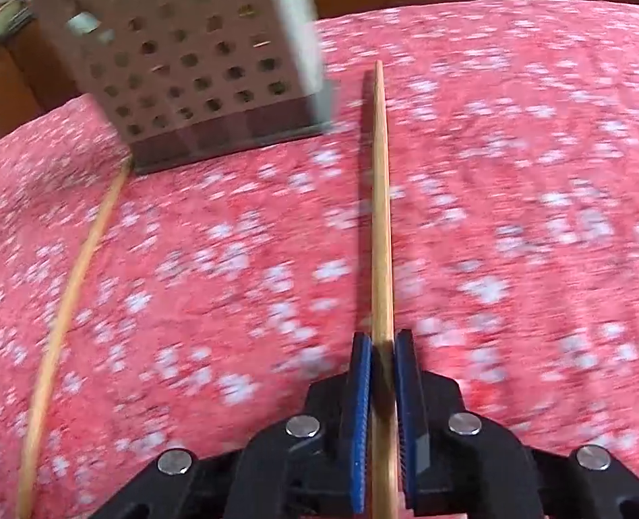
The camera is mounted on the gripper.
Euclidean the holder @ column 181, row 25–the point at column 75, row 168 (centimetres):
18.2
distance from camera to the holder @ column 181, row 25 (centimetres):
16.4
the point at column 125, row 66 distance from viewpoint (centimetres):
18.2
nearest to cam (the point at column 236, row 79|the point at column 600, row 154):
point at column 600, row 154
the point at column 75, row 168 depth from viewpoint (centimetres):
28.6
